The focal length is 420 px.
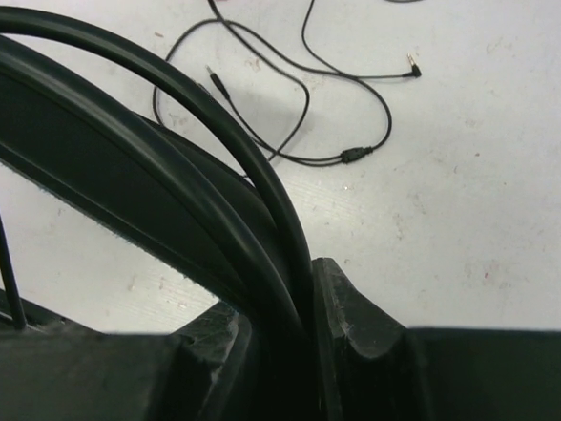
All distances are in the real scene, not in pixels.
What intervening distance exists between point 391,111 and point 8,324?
1.640ft

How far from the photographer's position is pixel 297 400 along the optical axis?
0.315 ft

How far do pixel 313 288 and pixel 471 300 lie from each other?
38.2 centimetres

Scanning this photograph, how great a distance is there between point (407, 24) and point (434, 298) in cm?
31.0

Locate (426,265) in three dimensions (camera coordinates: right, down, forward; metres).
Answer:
(0.158, 0.060, 0.438)

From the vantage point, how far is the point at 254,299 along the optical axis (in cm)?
8.7

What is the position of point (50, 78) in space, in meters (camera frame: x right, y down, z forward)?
(-0.041, -0.024, 0.076)

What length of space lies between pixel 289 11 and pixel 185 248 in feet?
1.540

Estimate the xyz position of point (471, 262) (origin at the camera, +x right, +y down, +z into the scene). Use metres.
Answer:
(0.206, 0.055, 0.432)

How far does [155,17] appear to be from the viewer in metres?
0.506

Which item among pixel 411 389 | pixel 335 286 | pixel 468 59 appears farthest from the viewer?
pixel 468 59

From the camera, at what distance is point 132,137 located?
0.078 metres

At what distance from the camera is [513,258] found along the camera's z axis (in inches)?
16.80

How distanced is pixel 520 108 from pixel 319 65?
0.230 meters

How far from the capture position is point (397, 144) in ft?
1.491

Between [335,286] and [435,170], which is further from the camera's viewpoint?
[435,170]

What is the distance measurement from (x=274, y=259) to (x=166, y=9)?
1.627 ft

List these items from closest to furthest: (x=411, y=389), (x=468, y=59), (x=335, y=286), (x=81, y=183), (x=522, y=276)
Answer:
(x=411, y=389)
(x=81, y=183)
(x=335, y=286)
(x=522, y=276)
(x=468, y=59)

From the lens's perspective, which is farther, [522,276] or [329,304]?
[522,276]

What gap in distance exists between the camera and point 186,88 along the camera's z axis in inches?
3.93

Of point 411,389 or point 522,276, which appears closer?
point 411,389

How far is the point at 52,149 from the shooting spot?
77mm

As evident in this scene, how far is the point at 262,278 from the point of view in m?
0.086
